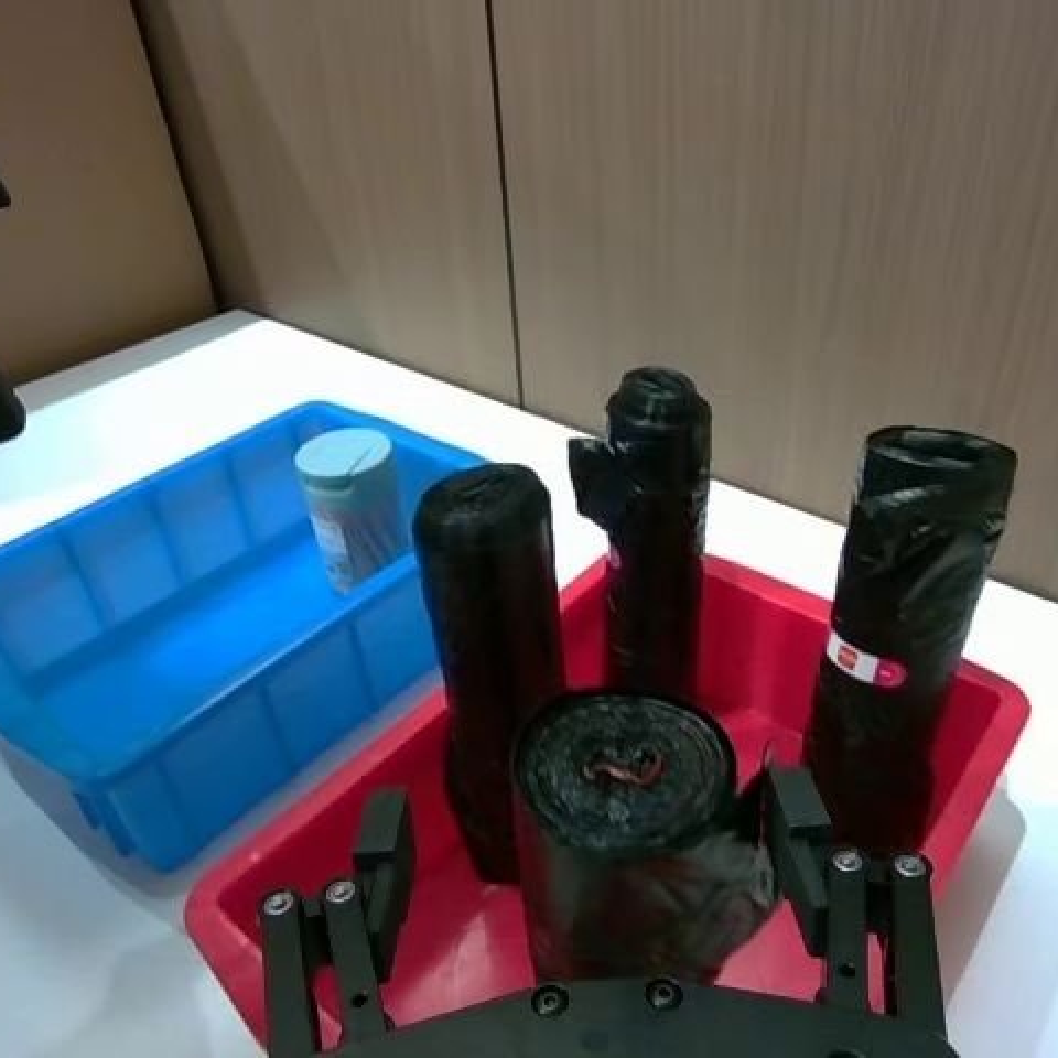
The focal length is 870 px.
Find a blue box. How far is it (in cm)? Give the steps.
Pixel: (69, 640)
Opposite edges: (19, 747), (426, 434)
Span in pixels = sqrt((426 - 19)^2 + (747 - 434)^2) = 513 px
Physical span: about 24.4 cm
Depth = focal length * physical span / span in pixels = 870 * 24.4 / 513 = 41.4 cm
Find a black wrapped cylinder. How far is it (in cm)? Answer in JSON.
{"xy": [629, 847], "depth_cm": 15.9}
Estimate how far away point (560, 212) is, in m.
0.546
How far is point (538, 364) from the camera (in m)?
0.623
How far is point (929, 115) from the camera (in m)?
0.386
